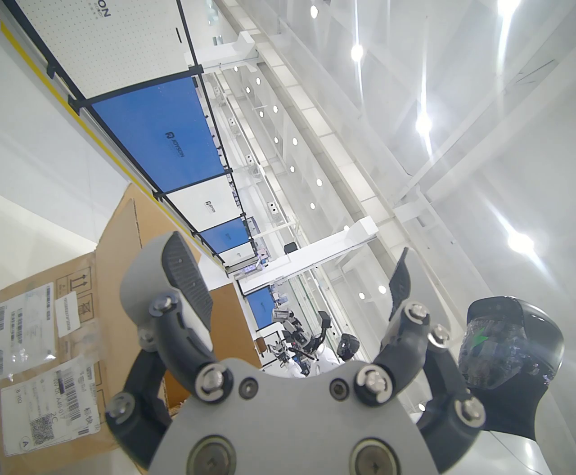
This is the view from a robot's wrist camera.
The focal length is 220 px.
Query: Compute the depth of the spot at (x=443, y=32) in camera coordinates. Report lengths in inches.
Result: about 135.4 in
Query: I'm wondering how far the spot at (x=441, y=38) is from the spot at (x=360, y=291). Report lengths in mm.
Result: about 6913 mm
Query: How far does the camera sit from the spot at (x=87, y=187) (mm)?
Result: about 1628 mm
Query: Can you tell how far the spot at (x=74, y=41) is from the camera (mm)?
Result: about 1417 mm
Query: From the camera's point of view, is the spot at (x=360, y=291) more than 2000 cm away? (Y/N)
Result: N
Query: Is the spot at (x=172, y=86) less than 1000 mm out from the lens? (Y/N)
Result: N
